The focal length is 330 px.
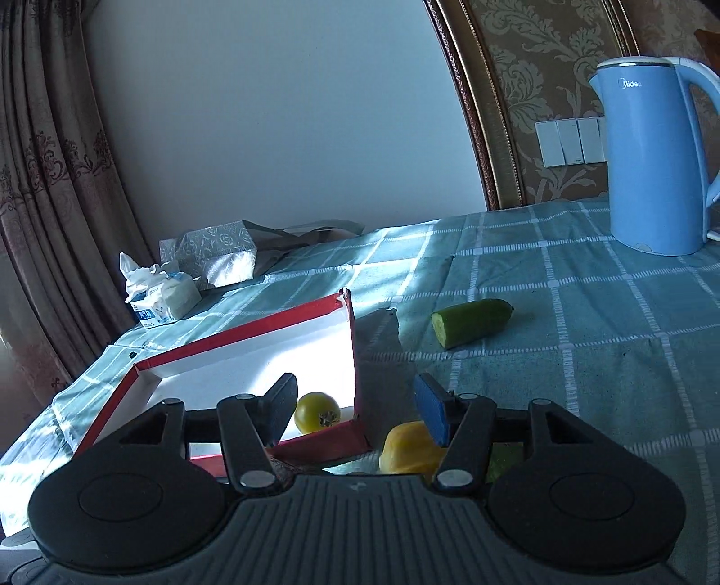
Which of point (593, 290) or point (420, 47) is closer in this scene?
point (593, 290)

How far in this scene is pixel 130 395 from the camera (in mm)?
359

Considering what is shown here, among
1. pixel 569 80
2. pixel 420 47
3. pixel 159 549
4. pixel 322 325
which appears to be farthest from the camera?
pixel 420 47

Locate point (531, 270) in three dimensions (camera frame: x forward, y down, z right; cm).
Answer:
(35.1, -3.3, 20.0)

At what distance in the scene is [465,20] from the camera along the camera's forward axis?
1.461ft

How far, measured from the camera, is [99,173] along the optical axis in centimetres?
97.9

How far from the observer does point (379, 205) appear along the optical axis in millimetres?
778

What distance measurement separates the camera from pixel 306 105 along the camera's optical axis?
719 mm

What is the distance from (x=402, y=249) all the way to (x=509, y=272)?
8.13 inches

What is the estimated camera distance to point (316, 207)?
851mm

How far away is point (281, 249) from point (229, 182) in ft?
1.285

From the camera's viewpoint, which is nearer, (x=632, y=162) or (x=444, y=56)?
(x=632, y=162)

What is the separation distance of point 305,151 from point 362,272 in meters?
0.455

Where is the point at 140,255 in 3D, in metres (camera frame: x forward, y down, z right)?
(1.180, -0.184, -0.901)

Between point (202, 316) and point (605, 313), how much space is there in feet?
1.991

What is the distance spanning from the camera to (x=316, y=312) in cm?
37.8

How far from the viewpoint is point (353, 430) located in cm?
20.7

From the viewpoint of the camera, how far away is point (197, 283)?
26.28 inches

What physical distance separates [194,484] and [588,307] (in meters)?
0.324

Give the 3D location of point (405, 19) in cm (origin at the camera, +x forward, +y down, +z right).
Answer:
(51.8, -58.7, 10.1)

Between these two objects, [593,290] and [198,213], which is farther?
[198,213]

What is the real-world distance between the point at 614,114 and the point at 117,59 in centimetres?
153.0

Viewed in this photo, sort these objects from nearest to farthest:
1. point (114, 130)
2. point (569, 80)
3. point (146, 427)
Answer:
point (146, 427)
point (569, 80)
point (114, 130)
